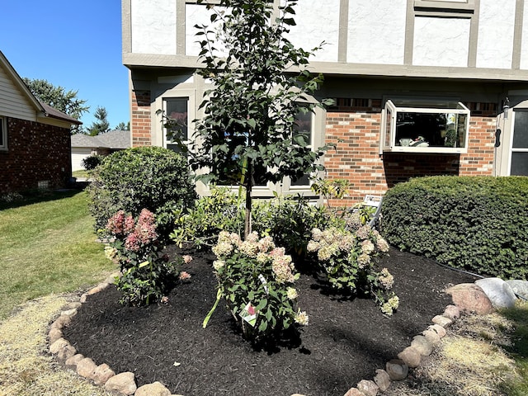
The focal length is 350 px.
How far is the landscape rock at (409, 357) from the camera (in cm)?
268.4
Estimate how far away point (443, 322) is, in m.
3.285
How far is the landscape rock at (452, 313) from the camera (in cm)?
346.9
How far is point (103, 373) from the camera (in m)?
2.383
